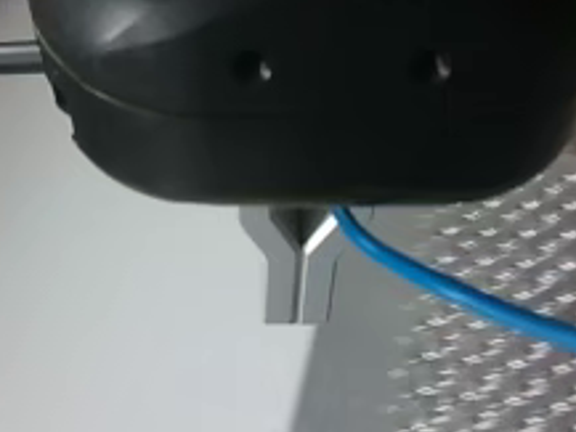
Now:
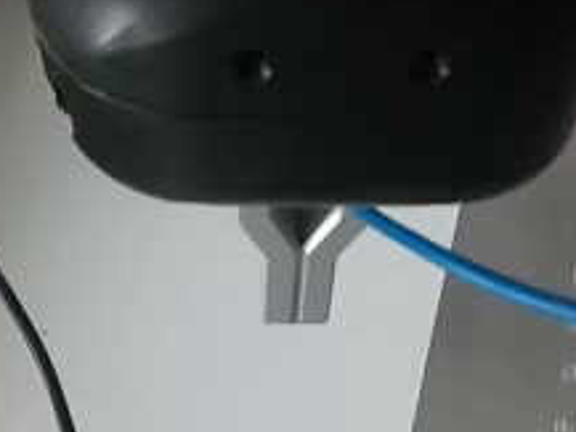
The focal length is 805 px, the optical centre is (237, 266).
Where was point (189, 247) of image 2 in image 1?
[90, 314]
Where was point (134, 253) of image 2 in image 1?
[35, 316]
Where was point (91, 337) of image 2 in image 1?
out of view
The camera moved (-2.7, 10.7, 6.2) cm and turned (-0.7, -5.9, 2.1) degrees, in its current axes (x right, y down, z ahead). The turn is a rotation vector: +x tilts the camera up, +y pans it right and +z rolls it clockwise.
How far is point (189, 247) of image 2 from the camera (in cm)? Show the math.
Match in image 1: (90, 314)
Lens distortion: small
Without the rotation = (90, 314) rotated by (0.7, 5.9, -2.1) degrees = (176, 307)
Disparity in y = 307 - 247 = 60 px
Pixels from centre = 307 - 266 = 41 px
Depth = (focal length * move down - pixels from centre * move ahead) / disparity = (805 * 10.7 - 41 * 6.2) / 60 = (8613.5 - 254.2) / 60 = 8359.3 / 60 = 139.3 cm
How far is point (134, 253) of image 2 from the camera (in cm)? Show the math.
Match in image 1: (35, 316)
Lens distortion: small
Without the rotation = (35, 316) rotated by (0.7, 5.9, -2.1) degrees = (123, 311)
Disparity in y = 311 - 253 = 58 px
Pixels from centre = 311 - 266 = 45 px
Depth = (focal length * move down - pixels from centre * move ahead) / disparity = (805 * 10.7 - 45 * 6.2) / 58 = (8613.5 - 279) / 58 = 8334.5 / 58 = 143.7 cm
